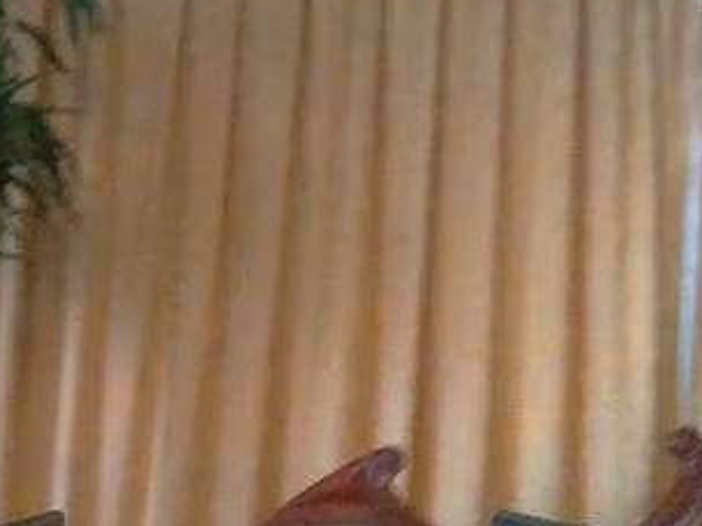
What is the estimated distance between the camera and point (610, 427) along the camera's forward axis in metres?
2.27

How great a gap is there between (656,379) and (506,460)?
15.96 inches

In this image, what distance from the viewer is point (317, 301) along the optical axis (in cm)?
236.0

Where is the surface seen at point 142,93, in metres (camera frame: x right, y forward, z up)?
(-0.570, 2.452, 0.462)

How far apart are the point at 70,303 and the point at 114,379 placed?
9.43 inches

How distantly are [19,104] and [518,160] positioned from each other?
124.5 cm

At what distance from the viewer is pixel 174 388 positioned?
2340 millimetres

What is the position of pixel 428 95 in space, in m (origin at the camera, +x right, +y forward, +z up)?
(0.193, 2.425, 0.431)

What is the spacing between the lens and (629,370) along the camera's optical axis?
2.28m

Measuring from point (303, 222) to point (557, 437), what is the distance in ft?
2.74

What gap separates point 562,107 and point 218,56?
2.966 feet

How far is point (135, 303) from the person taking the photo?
2373 mm

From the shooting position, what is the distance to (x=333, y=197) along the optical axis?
2395 millimetres

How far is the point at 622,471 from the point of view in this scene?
2.26 meters

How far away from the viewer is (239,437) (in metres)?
2.32

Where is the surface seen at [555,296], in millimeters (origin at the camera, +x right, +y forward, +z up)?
(502, 2346, -86)

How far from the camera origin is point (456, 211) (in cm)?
237.5

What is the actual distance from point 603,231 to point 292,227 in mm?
776
